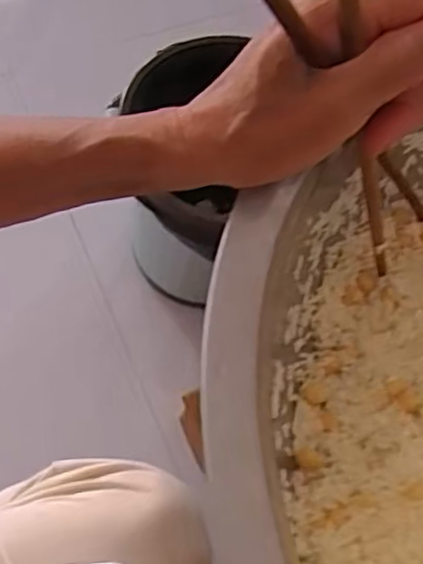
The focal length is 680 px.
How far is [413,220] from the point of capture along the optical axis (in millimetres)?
374

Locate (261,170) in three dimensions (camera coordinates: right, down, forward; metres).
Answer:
(0.019, -0.043, 0.263)

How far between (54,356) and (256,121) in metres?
0.64

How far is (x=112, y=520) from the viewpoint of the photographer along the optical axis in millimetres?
394

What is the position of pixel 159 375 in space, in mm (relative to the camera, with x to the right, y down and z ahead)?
(-65, 113, 850)

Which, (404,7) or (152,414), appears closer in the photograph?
(404,7)

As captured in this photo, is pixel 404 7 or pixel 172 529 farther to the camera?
pixel 172 529

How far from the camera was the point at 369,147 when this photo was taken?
27.3 centimetres

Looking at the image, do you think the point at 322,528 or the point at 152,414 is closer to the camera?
the point at 322,528

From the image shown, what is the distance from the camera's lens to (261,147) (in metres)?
0.25

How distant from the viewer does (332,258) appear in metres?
0.36

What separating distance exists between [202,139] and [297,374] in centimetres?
13.5

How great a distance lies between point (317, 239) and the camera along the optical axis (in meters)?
0.33

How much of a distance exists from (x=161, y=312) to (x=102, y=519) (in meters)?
0.46

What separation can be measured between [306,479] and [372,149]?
14.7cm

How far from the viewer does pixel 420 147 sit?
0.37 m

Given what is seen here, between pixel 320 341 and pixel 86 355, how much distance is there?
1.741ft

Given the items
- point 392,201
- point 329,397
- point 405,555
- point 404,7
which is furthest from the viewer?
point 392,201

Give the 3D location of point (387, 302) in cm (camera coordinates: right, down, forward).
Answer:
(8.6, 0.9, 35.6)

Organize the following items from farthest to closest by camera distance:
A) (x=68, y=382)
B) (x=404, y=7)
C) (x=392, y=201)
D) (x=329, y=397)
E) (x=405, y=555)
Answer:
(x=68, y=382), (x=392, y=201), (x=329, y=397), (x=405, y=555), (x=404, y=7)

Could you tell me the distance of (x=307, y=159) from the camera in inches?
10.11

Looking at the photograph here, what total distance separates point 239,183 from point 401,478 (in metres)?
0.14

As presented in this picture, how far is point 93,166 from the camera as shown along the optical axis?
0.878ft
